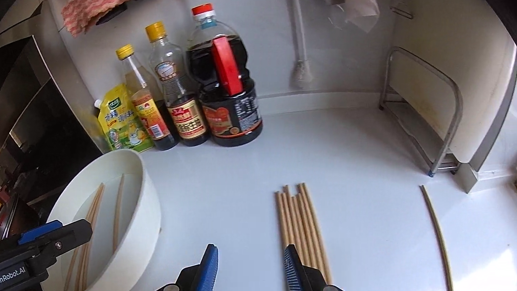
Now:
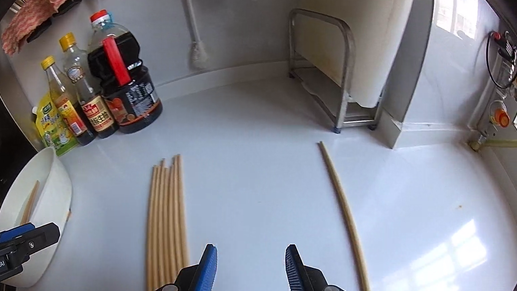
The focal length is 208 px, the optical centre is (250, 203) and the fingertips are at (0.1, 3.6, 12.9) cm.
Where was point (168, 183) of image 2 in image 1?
[300, 214]
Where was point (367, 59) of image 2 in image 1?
[471, 125]
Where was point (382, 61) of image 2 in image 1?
[481, 127]
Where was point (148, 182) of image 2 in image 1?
[272, 209]
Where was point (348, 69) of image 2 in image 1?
[455, 127]
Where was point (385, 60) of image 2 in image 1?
[484, 126]
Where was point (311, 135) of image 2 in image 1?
[411, 176]
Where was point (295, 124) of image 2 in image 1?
[396, 162]
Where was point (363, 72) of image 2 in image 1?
[464, 131]
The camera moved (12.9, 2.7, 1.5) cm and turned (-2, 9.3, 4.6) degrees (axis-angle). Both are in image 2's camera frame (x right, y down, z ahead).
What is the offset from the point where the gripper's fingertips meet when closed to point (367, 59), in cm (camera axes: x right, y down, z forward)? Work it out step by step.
In image 1: (471, 125)
Lens distortion: too large to triangulate
Depth ≈ 16.1 cm
Right of the camera ≈ 13.0 cm
Down from the camera ≈ -16.0 cm
From the fingertips = (right, down, depth) − fingertips = (13.0, -16.0, 16.1) − (0.1, 3.6, 12.9) = (12.9, -19.6, 3.2) cm
Is that point where the fingertips would close? no
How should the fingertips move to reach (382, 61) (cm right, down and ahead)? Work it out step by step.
In image 1: (481, 127)
Lens distortion: too large to triangulate
Depth ≈ 14.9 cm
Right of the camera ≈ 14.1 cm
Down from the camera ≈ -15.3 cm
From the fingertips = (right, down, depth) − fingertips = (14.1, -15.3, 14.9) − (0.1, 3.6, 12.9) = (14.0, -18.9, 2.0) cm
Is that point where the fingertips would close? no
